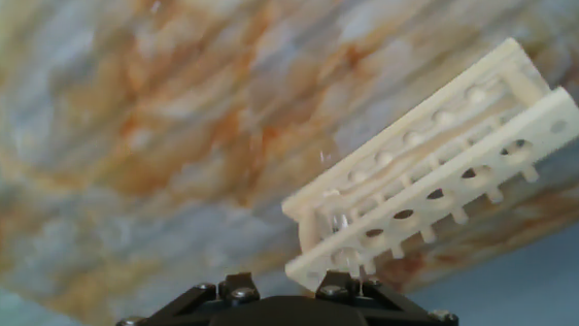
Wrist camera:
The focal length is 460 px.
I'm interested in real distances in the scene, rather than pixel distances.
Operator: Can you estimate how far the spot at pixel (390, 37) is from the spot at pixel (331, 54)?
Robot: 4.2 centimeters
Operator: Let me check the distance from the spot at pixel (368, 19) to the spot at pixel (56, 67).
Robot: 21.7 centimeters
Operator: depth from camera for the spot at pixel (331, 54)
Robot: 32.6 centimeters
Operator: How far is the spot at pixel (33, 76) located from the spot at pixel (240, 66)?
Robot: 14.5 centimeters
Operator: Say the depth of the spot at pixel (56, 67).
Robot: 32.5 centimeters
